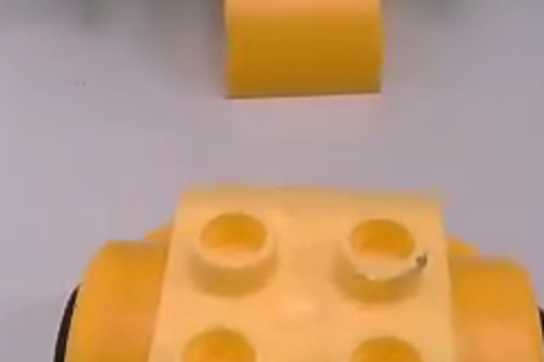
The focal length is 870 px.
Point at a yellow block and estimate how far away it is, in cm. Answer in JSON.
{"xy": [301, 341], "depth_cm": 8.8}
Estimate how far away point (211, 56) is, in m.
0.190
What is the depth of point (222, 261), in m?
0.092
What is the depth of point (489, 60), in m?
0.189
